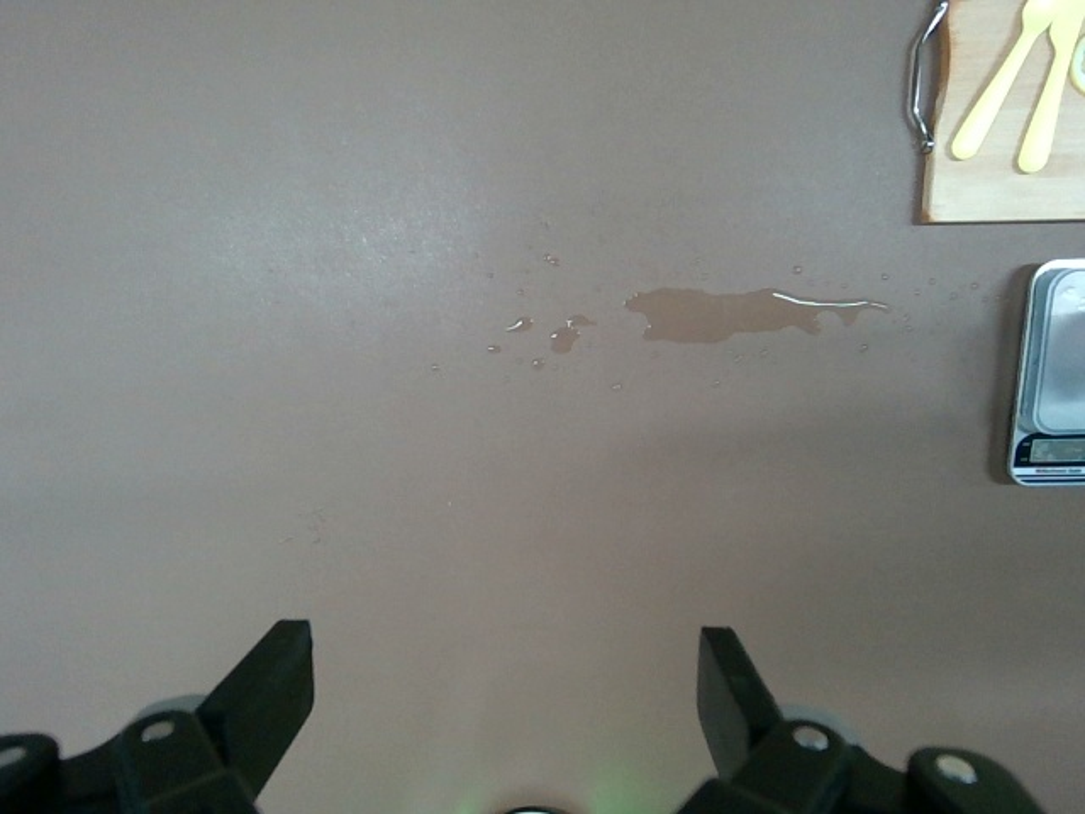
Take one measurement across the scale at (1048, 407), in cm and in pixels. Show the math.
True size ≈ 20.0 cm
Edges: (1046, 263), (1046, 484)
Size in pixels = 484 - 263 = 221 px
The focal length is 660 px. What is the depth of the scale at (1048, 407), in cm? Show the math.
Depth = focal length × true size / size in pixels = 660 × 20.0 / 221 = 59.7 cm
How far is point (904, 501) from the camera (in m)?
0.63
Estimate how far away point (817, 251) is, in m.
0.58
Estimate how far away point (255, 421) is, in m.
0.63
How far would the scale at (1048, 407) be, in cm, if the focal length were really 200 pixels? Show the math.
Depth = focal length × true size / size in pixels = 200 × 20.0 / 221 = 18.1 cm
